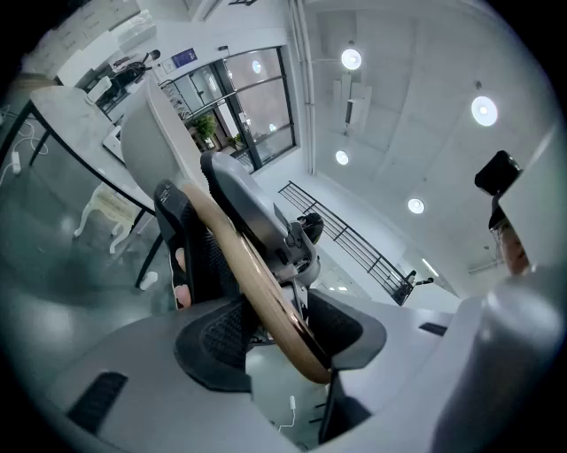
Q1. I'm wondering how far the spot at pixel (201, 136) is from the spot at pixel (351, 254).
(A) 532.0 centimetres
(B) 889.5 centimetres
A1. (A)

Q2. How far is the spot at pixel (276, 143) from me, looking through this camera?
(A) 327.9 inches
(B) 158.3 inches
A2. (B)

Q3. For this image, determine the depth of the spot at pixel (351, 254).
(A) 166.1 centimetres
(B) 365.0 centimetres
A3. (B)

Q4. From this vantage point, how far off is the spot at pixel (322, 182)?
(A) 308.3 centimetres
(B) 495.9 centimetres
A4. (B)

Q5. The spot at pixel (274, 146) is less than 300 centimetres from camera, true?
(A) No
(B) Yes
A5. (A)

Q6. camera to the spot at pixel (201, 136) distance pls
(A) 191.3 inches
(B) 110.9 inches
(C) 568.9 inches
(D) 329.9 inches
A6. (B)

